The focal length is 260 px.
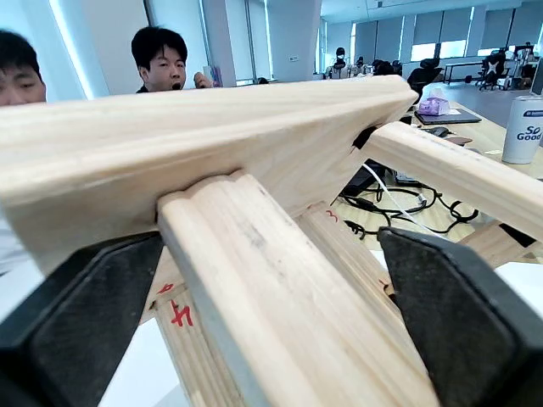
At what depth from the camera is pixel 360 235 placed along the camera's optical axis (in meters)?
0.44

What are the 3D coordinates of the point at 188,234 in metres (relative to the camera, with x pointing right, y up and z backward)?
(-0.025, -0.005, -0.076)

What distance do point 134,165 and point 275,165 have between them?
0.184 feet

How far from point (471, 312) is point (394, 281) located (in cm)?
3.3

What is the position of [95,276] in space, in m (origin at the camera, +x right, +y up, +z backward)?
(-0.042, -0.014, -0.062)

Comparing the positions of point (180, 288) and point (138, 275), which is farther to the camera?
point (180, 288)

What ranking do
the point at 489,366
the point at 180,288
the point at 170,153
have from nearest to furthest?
the point at 489,366 < the point at 170,153 < the point at 180,288

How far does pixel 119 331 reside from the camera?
0.07m

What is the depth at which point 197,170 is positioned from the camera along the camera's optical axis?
0.08 meters

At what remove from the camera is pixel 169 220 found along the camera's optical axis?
0.08 m

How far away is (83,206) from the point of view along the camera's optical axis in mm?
65

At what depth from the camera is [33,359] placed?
0.149 ft

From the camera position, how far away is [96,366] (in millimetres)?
62

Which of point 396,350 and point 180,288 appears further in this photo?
point 180,288

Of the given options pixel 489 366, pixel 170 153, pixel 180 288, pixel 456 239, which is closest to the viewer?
pixel 489 366

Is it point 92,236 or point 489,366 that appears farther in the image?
point 92,236

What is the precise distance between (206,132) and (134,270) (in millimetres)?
47

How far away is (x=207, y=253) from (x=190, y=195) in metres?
0.02

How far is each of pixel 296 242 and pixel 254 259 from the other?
1.6 cm

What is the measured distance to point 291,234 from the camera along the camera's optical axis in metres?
0.09

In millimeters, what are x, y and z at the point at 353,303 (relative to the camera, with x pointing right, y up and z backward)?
(25, -26, -78)

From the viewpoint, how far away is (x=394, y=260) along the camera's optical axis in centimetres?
8.8
